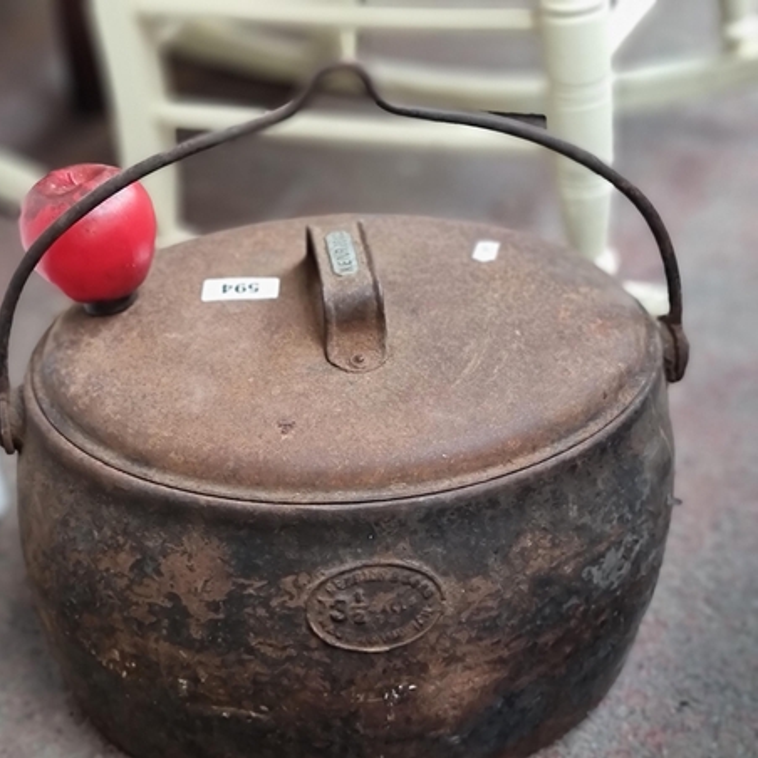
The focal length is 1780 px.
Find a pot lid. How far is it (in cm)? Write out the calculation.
Position in the image: (346, 363)
Edge pixels: (34, 383), (658, 337)
Size in the image = √((658 - 34)² + (383 - 337)²) = 626 px
Physical size ≈ 36.1 cm
Distance from the camera = focal length · physical size / size in the image = 1780 · 36.1 / 626 = 102.6 cm
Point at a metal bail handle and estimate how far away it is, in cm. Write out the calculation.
Position in the image: (215, 138)
Edge pixels: (19, 264), (638, 188)
Size in the image = √((638 - 19)² + (264 - 188)²) = 624 px
Physical size ≈ 36.2 cm
Distance from the camera = focal length · physical size / size in the image = 1780 · 36.2 / 624 = 103.3 cm
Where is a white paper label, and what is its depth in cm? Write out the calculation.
Position in the image: (240, 289)
Edge pixels: (202, 290), (279, 287)
Size in the image = √((279 - 202)² + (290 - 287)²) = 77 px
Physical size ≈ 4.7 cm
Distance from the camera = focal length · physical size / size in the image = 1780 · 4.7 / 77 = 108.6 cm
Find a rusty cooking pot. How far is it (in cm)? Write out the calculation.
Position in the image: (347, 493)
Edge pixels: (31, 579), (664, 403)
Size in the image = √((664 - 31)² + (579 - 403)²) = 657 px
Physical size ≈ 37.7 cm
Distance from the camera = focal length · physical size / size in the image = 1780 · 37.7 / 657 = 102.1 cm
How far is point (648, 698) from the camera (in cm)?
118.2
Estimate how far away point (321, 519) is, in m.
0.967
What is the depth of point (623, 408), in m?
1.022
